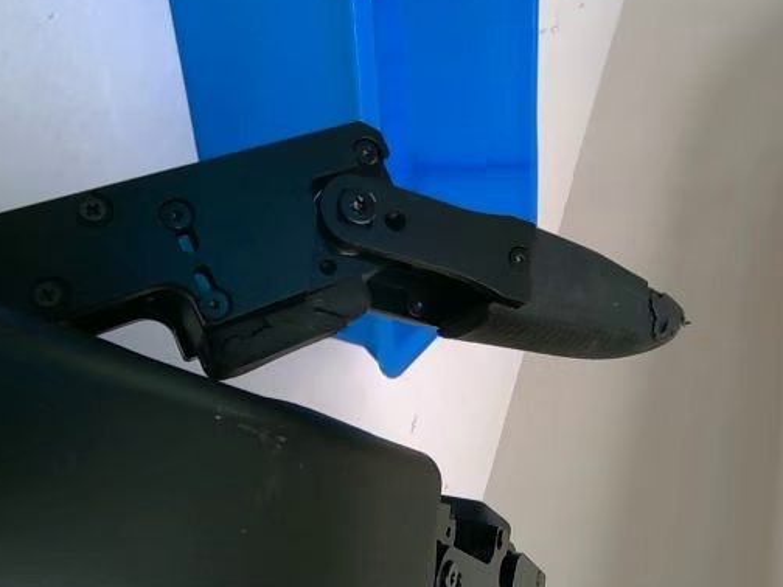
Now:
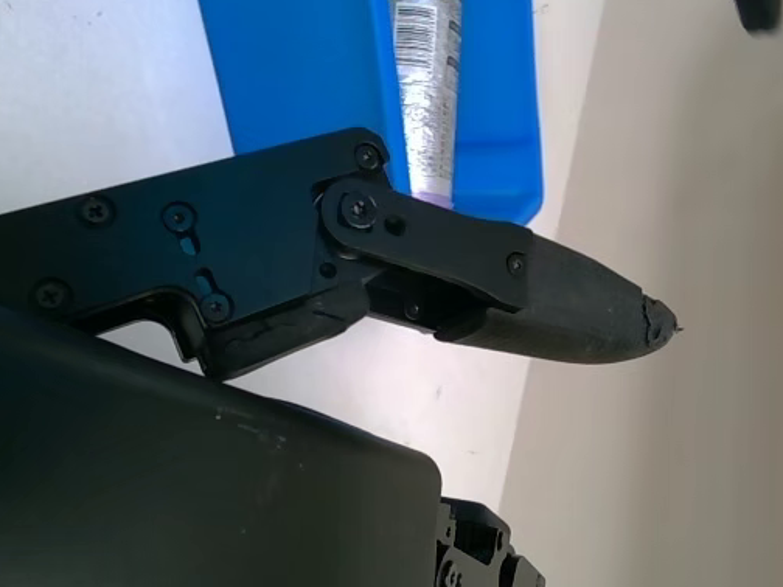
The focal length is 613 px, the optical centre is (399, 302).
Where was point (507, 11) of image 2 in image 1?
[507, 34]
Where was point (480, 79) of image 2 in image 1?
[476, 103]
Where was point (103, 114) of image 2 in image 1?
[50, 125]
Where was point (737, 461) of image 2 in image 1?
[720, 501]
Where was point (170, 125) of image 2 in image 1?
[128, 139]
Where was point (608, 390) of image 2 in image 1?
[594, 418]
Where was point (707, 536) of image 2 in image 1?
[685, 575]
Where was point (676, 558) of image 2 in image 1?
out of view
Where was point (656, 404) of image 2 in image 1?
[642, 436]
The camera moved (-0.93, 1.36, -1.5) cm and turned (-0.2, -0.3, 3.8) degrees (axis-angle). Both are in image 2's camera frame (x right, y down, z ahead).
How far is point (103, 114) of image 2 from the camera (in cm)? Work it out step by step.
Same point in image 1: (50, 125)
Lens distortion: small
With the camera's turn undone = (50, 125) rotated by (0.2, 0.3, -3.8) degrees = (43, 147)
Parallax in x = 43 - 103 = -60 px
Pixels from centre = 43 - 399 = -356 px
Depth = (focal length * move right - pixels from centre * move ahead) / parallax = (613 * (-0.93) - (-356) * (-1.5)) / (-60) = (-570.09 - 534) / (-60) = -1104.09 / (-60) = 18.4 cm
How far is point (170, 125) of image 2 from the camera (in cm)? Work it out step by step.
Same point in image 1: (128, 139)
Lens distortion: small
With the camera's turn undone = (128, 139) rotated by (0.2, 0.3, -3.8) degrees = (121, 155)
Parallax in x = 121 - 170 = -49 px
Pixels from centre = 121 - 399 = -278 px
Depth = (focal length * move right - pixels from centre * move ahead) / parallax = (613 * (-0.93) - (-278) * (-1.5)) / (-49) = (-570.09 - 417) / (-49) = -987.09 / (-49) = 20.1 cm
